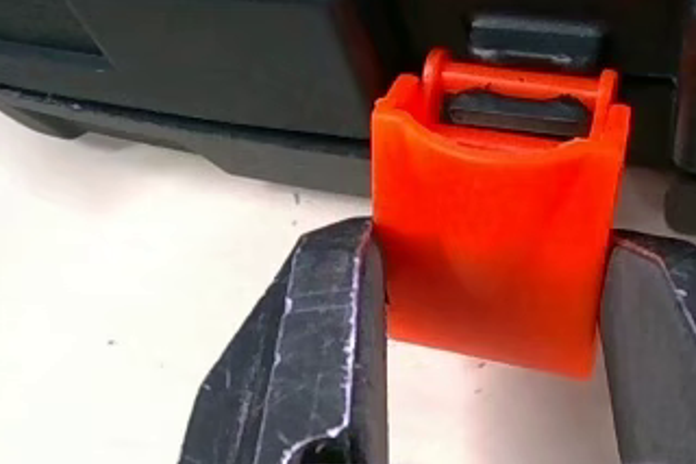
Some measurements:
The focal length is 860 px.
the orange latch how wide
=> 0.028 meters
